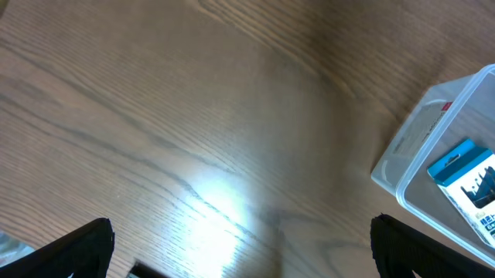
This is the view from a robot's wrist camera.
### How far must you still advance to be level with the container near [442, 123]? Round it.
around 0.18m

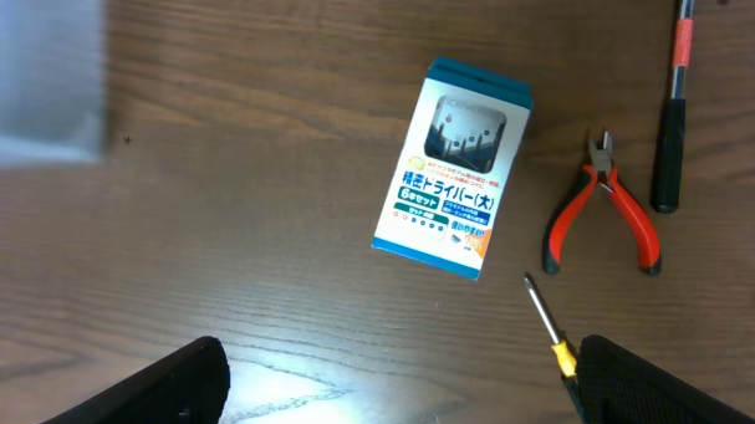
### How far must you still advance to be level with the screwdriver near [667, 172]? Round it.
around 0.20m

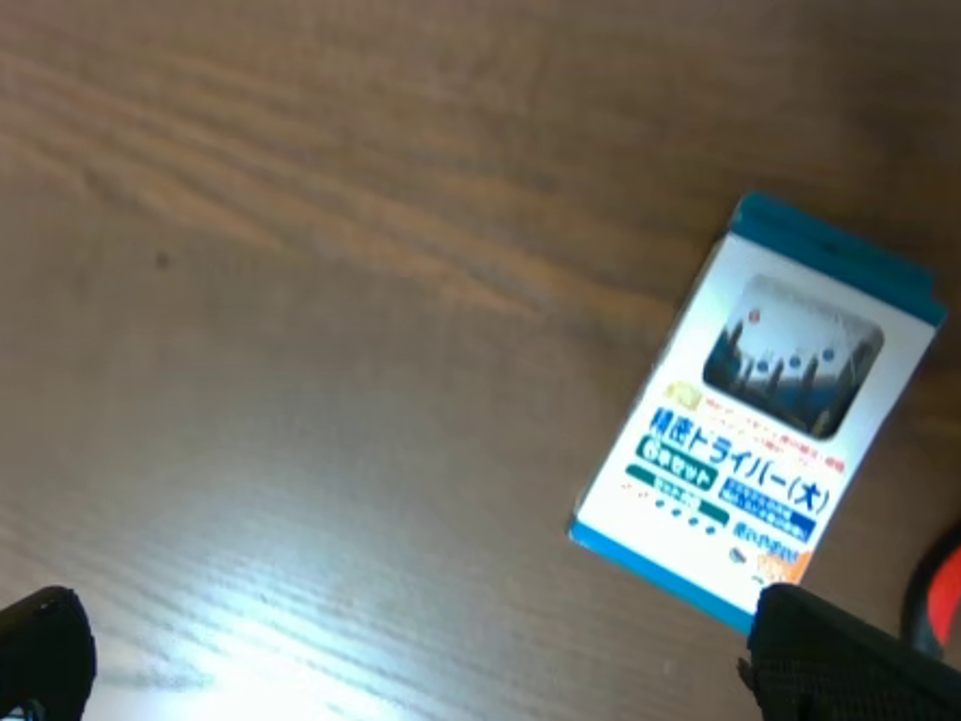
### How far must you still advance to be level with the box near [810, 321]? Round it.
around 0.16m

